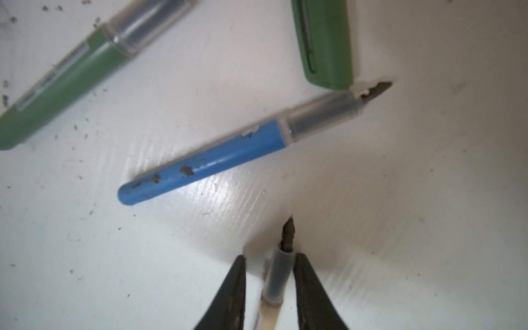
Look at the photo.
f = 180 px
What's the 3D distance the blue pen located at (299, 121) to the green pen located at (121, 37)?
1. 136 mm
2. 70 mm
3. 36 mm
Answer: 2
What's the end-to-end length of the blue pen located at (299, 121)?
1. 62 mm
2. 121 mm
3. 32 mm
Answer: 2
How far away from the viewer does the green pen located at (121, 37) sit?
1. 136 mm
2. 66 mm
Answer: 2
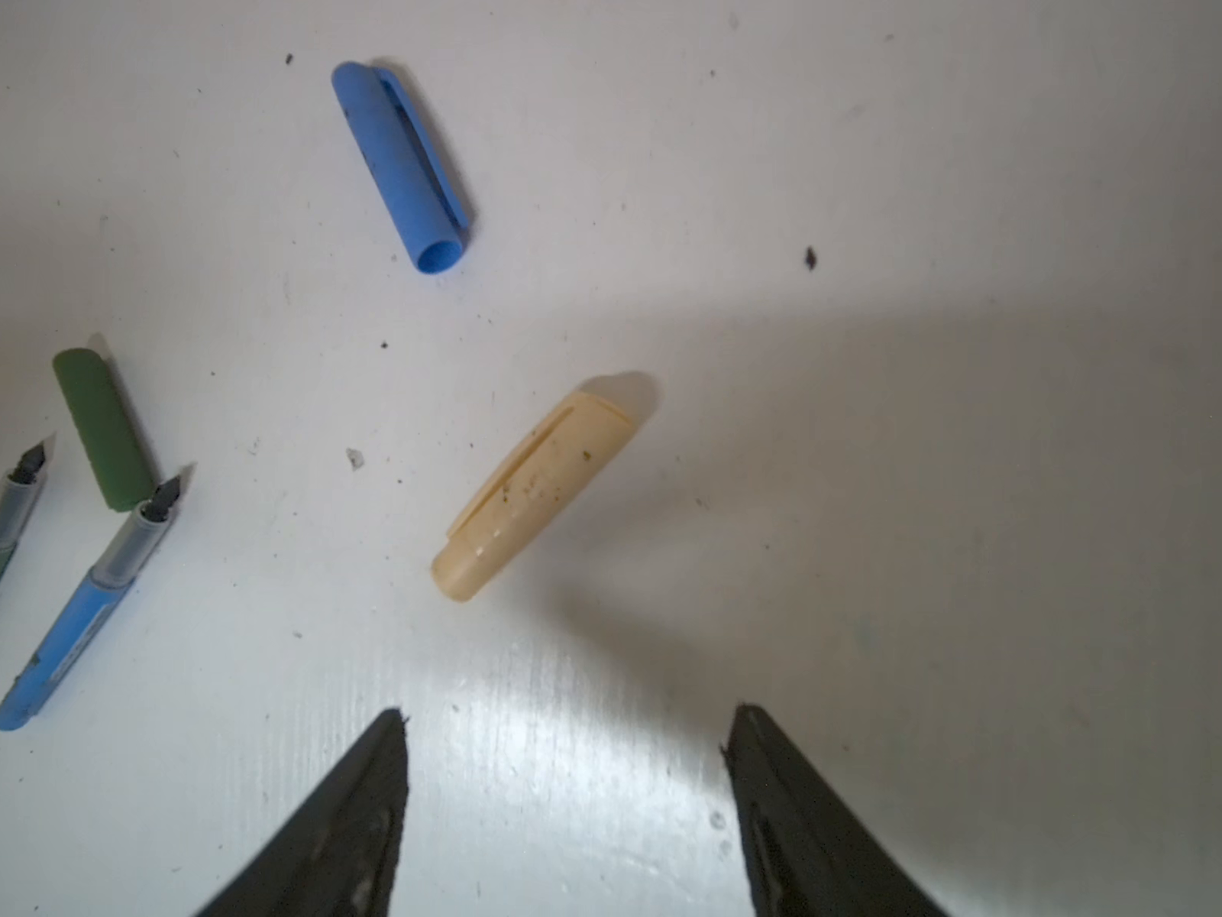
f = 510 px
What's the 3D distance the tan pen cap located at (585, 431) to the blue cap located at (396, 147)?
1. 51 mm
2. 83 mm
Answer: 2
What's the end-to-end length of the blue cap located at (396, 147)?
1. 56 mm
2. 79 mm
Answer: 1
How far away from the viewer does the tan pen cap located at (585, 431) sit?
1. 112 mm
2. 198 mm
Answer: 1
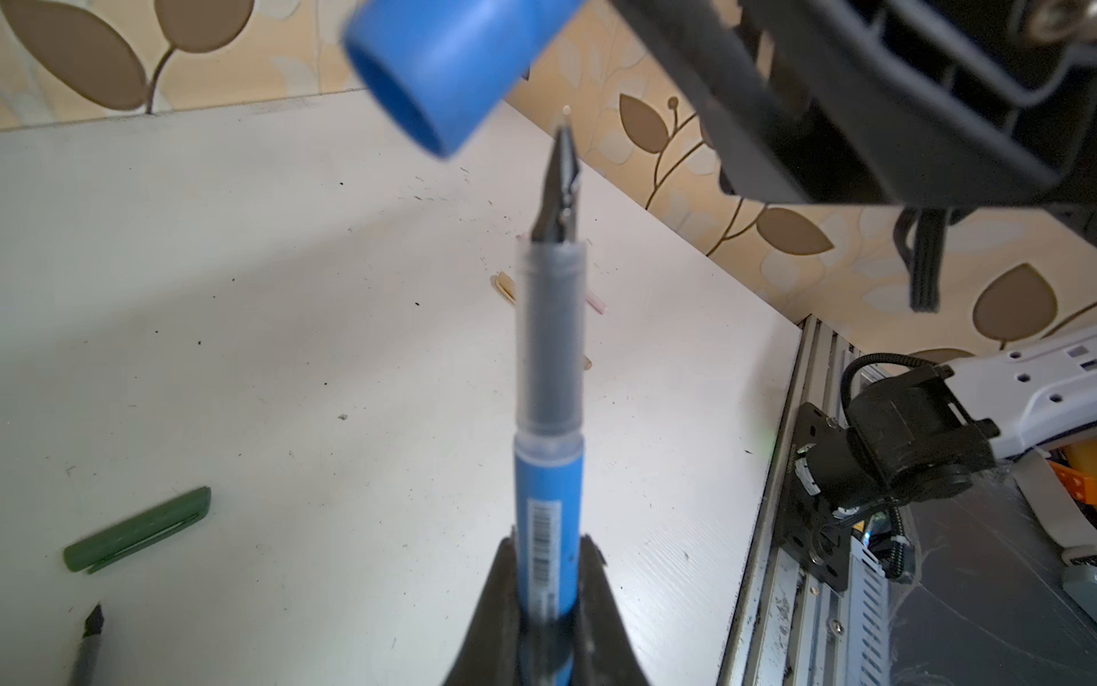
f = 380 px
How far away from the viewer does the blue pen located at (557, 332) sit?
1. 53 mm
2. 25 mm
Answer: 1
